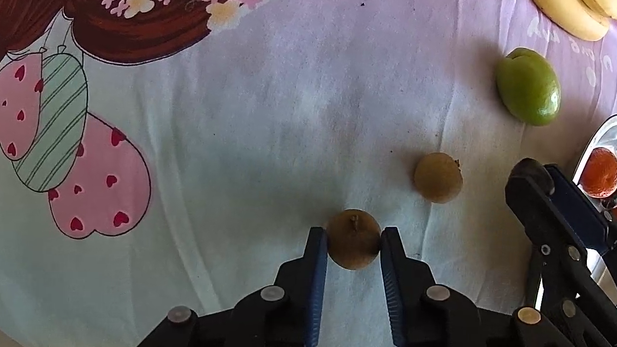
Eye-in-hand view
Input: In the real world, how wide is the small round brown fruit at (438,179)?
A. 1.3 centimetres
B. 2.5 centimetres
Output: B
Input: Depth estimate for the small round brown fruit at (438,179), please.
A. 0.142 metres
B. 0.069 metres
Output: A
